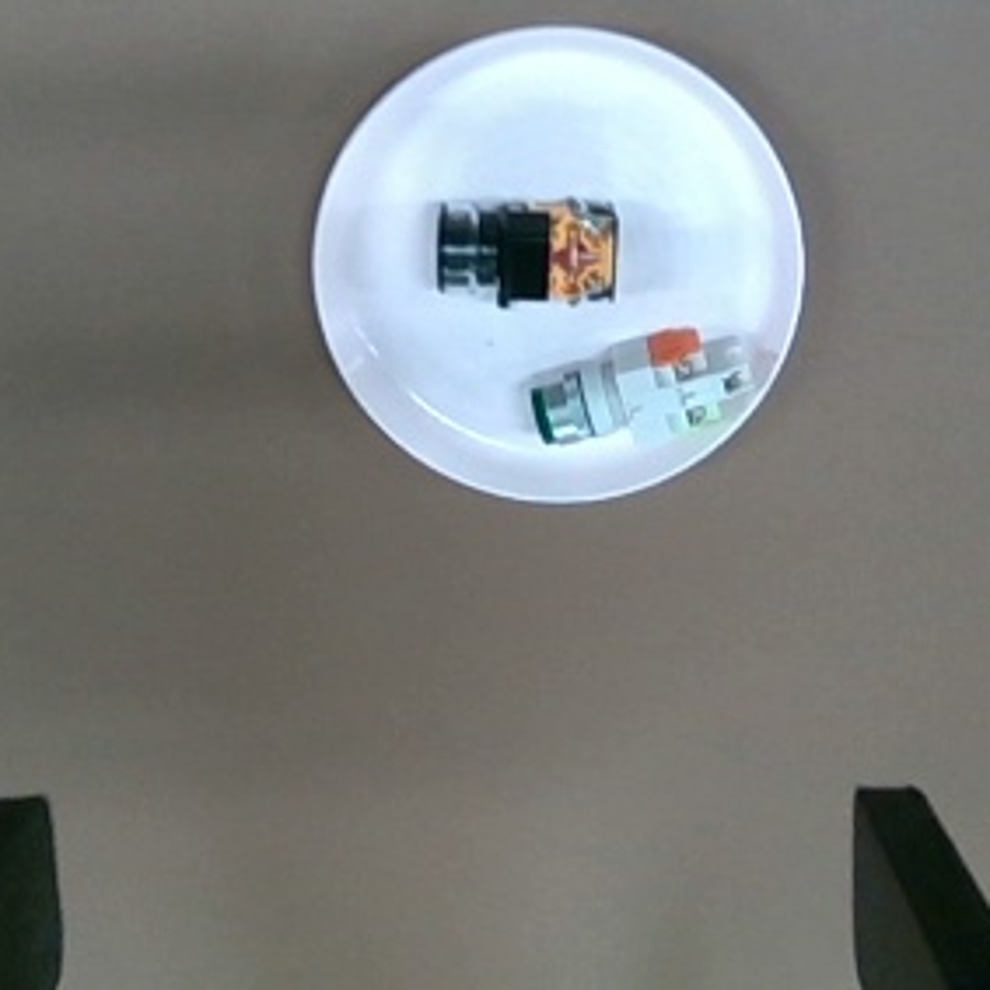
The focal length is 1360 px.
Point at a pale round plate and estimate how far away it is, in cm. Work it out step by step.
Position in the image: (540, 110)
Edges: (313, 265), (802, 265)
Span in pixels = 802 - 313 = 489 px
Actual span: about 18.7 cm
Distance from the camera = focal length * actual span / span in pixels = 1360 * 18.7 / 489 = 52.0 cm
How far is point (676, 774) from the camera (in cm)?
59.3
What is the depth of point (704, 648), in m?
0.575
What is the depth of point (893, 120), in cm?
51.0
